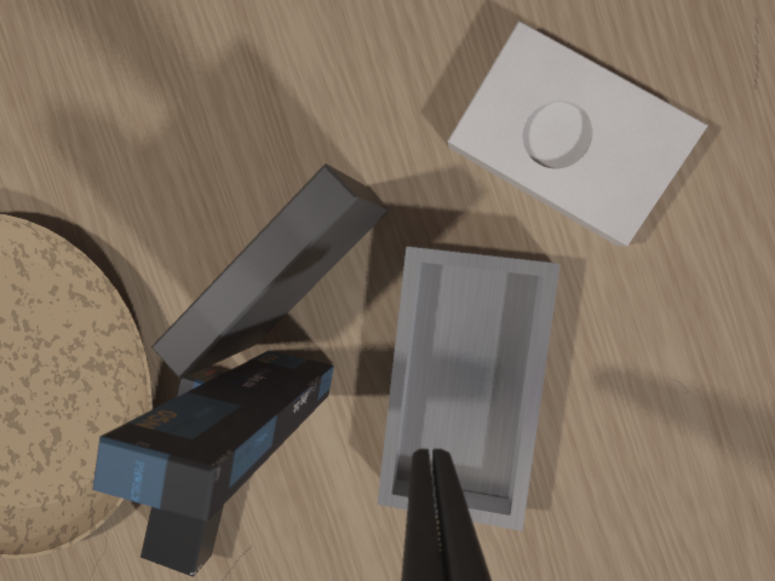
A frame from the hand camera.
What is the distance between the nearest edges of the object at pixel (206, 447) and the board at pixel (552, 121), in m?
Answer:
0.09 m
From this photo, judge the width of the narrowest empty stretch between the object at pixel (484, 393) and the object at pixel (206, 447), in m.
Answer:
0.02 m
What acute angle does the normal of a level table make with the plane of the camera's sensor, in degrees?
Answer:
80°
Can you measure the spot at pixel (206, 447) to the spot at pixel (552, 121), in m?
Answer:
0.14 m
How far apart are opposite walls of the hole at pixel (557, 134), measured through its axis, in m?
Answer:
0.02 m
